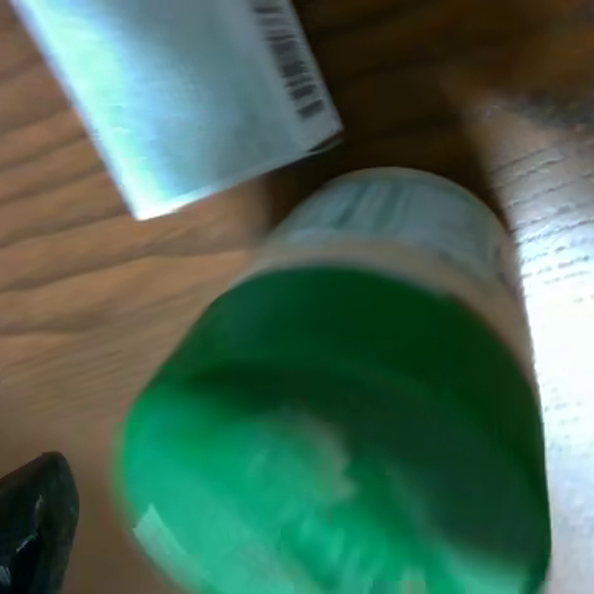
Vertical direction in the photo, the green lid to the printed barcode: up.
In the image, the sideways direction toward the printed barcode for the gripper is left.
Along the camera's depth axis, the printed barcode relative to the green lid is farther.
